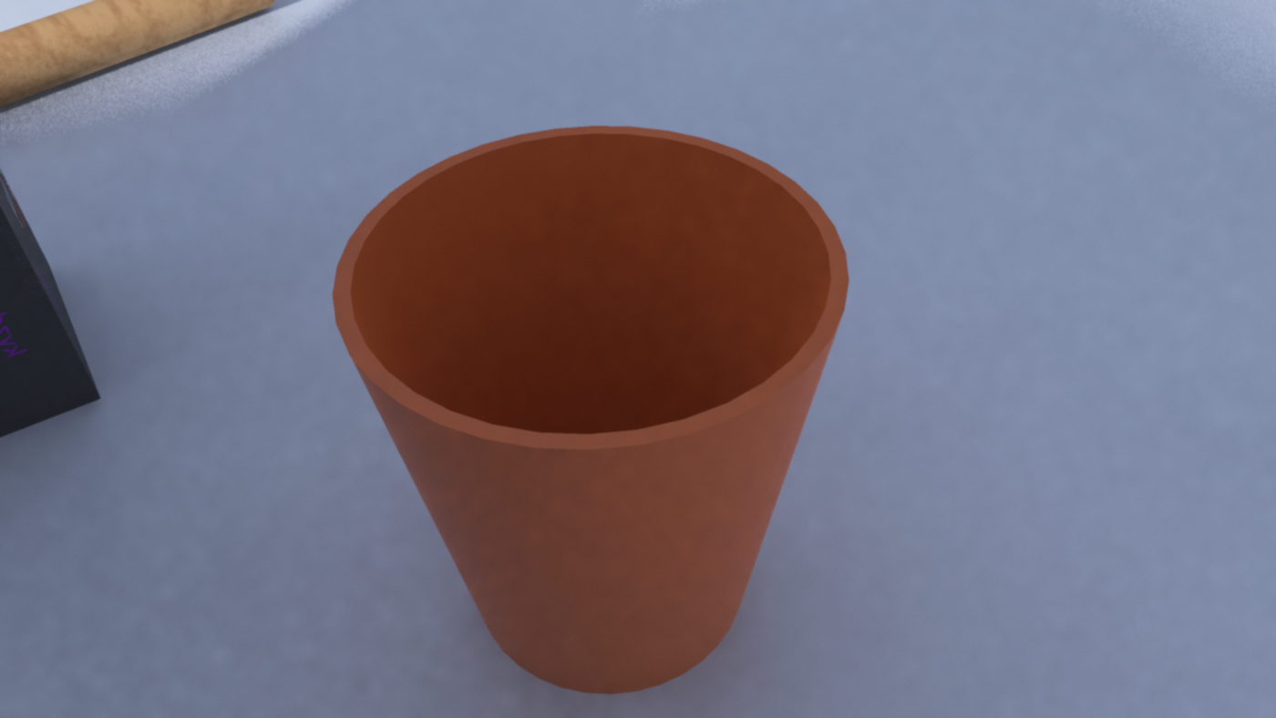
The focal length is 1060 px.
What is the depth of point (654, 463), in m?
0.16
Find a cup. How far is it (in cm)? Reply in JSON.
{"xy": [589, 341], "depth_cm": 24.2}
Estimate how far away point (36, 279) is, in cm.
26.2
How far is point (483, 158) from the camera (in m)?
0.21
